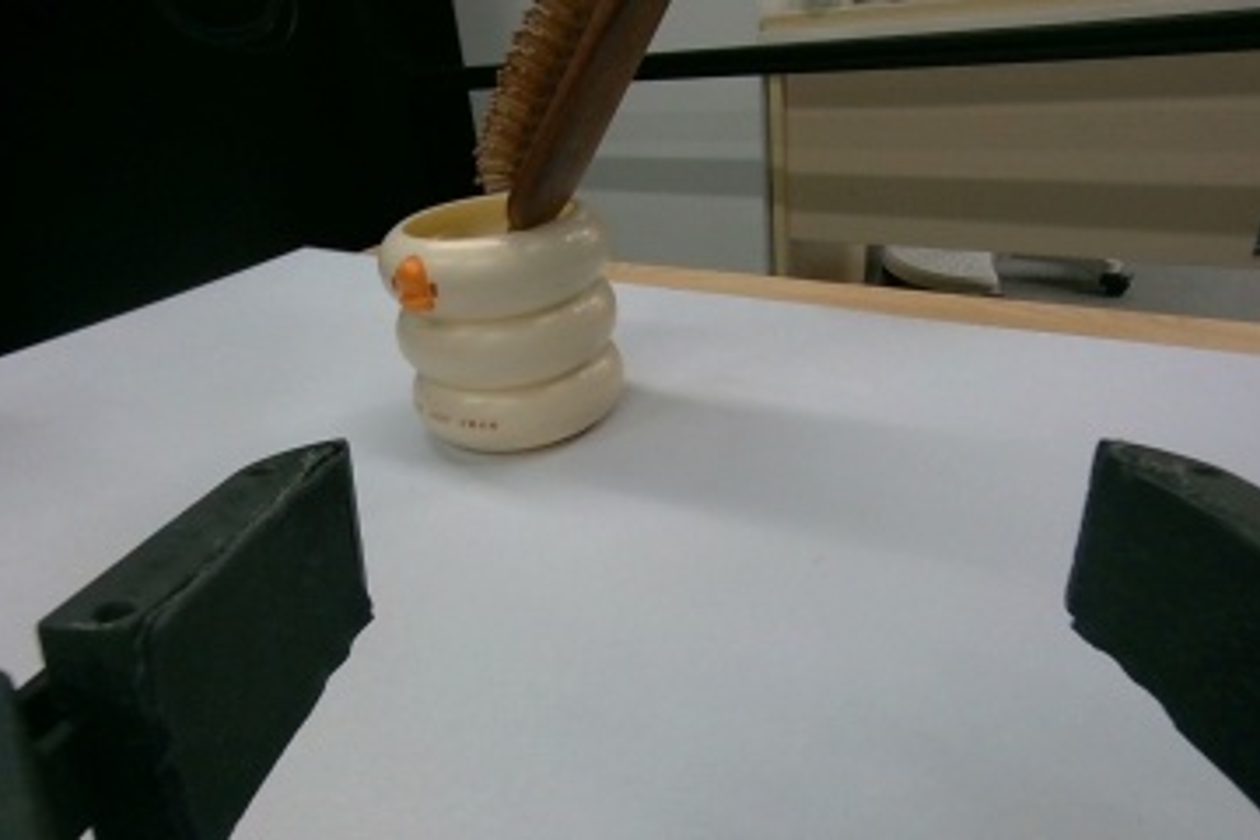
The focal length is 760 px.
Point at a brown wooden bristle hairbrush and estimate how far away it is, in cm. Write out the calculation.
Position in the image: (582, 40)
Edges: (502, 71), (605, 123)
Apparent size = √((605 − 502)² + (123 − 71)²) = 115 px
True size ≈ 4.3 cm
Depth = focal length × true size / apparent size = 760 × 4.3 / 115 = 28.4 cm
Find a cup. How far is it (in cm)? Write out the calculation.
Position in the image: (505, 323)
Edges: (401, 343), (614, 301)
Apparent size = √((614 − 401)² + (343 − 301)²) = 217 px
True size ≈ 9.7 cm
Depth = focal length × true size / apparent size = 760 × 9.7 / 217 = 34.0 cm
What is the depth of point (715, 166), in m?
1.538
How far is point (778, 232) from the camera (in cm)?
155.9
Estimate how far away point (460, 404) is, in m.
0.340
